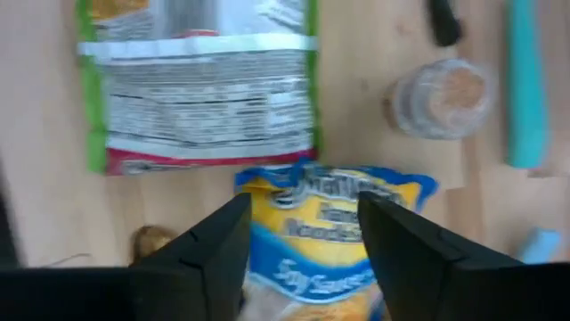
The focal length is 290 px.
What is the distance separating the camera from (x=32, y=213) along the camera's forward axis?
0.21m

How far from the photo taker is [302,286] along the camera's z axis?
0.13m

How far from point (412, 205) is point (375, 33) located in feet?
0.37

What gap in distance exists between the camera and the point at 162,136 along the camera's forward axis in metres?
0.16

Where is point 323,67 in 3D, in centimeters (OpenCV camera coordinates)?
(2.6, -6.0, 19.0)

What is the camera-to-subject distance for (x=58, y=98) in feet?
0.65

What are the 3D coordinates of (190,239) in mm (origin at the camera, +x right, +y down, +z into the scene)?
(-22, 19, 69)

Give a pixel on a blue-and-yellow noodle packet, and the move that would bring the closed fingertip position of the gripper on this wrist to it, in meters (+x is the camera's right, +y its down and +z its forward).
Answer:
[331, 226], offset (0.012, 0.014, 0.029)

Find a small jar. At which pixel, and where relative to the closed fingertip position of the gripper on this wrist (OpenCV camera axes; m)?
[442,98], offset (0.064, -0.047, 0.025)

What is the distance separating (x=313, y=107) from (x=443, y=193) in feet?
0.37

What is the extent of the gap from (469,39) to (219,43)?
0.16 m

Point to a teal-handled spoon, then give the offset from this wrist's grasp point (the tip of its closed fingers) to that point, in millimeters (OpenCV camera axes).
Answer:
(525, 80), offset (141, -67, 69)

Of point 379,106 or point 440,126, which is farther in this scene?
point 379,106

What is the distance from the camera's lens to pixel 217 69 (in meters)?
0.14

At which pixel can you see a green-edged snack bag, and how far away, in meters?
(200,85), 0.146 meters

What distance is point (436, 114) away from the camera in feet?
0.45

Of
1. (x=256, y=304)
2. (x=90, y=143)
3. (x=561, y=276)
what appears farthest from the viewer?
(x=90, y=143)

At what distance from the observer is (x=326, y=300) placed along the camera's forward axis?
0.14m

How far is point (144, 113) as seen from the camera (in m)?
0.16

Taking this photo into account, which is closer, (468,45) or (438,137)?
(438,137)

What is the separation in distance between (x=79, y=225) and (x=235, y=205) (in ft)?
0.59
